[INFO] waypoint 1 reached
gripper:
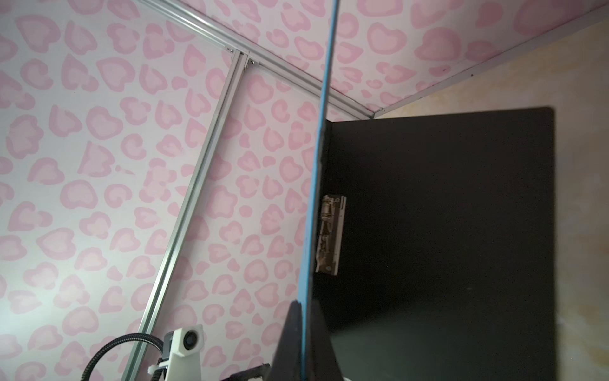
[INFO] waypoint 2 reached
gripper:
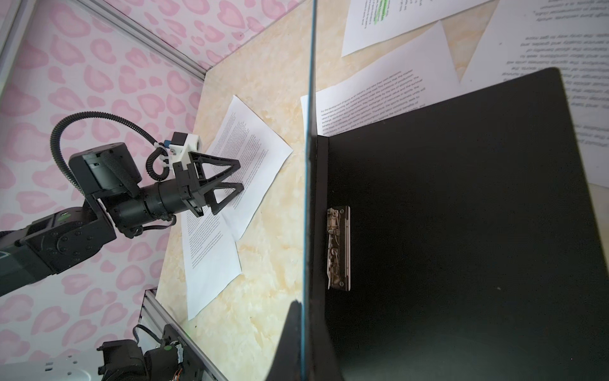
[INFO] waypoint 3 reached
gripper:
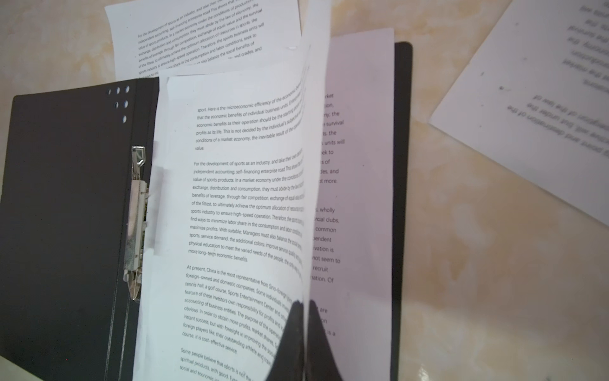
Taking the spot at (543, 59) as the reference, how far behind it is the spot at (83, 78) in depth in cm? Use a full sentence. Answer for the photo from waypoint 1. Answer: Subtracting the depth of the spot at (543, 59) from that of the spot at (83, 78) gives 22.5 cm.
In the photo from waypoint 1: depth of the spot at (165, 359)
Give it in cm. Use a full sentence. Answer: The camera sees the spot at (165, 359) at a depth of 27.0 cm.
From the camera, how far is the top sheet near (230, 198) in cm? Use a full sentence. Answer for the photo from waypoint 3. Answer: From where the picture was taken, the top sheet near (230, 198) is about 17.4 cm away.
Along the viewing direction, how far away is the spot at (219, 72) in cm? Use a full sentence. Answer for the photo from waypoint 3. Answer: The spot at (219, 72) appears at a camera distance of 18.7 cm.
